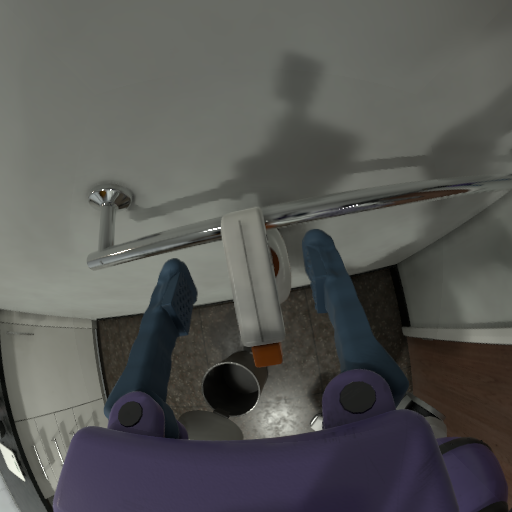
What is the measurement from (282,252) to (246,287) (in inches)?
5.70

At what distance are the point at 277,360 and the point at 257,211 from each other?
0.277 feet

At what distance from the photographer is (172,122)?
0.476ft

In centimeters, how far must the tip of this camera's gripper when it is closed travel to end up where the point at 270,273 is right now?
1.7

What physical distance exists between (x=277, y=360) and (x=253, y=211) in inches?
3.33

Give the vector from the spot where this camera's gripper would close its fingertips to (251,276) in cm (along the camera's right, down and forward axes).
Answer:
(0.3, 0.4, -1.0)

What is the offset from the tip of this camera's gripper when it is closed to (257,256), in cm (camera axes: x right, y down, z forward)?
(0.6, -0.6, -1.0)

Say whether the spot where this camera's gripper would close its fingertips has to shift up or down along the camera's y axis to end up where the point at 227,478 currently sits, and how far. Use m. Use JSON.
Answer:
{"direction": "down", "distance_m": 0.032}

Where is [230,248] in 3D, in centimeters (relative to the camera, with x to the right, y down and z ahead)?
(-1.4, -0.4, 12.7)

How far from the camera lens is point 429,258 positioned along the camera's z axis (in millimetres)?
813

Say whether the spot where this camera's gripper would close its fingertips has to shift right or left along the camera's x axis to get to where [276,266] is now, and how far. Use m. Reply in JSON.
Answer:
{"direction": "right", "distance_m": 0.020}

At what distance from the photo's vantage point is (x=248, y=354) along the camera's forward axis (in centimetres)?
112.3

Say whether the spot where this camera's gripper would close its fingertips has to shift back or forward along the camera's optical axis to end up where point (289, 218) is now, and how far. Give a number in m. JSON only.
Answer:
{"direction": "forward", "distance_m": 0.032}

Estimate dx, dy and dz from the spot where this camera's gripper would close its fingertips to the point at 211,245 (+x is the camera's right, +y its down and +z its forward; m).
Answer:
(-0.071, -0.024, 0.269)

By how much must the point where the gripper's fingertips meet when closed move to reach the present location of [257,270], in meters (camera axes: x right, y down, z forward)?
(0.006, 0.001, -0.011)

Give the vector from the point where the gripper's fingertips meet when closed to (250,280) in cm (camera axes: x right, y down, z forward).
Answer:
(0.3, 0.6, -1.2)

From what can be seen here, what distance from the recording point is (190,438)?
0.605 meters

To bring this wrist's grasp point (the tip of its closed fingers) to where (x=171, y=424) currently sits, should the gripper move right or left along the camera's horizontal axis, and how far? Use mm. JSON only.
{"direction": "left", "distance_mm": 22}

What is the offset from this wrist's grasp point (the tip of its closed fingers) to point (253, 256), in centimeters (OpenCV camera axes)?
(0.4, -0.6, -1.0)

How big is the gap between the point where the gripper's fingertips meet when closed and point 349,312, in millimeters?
72
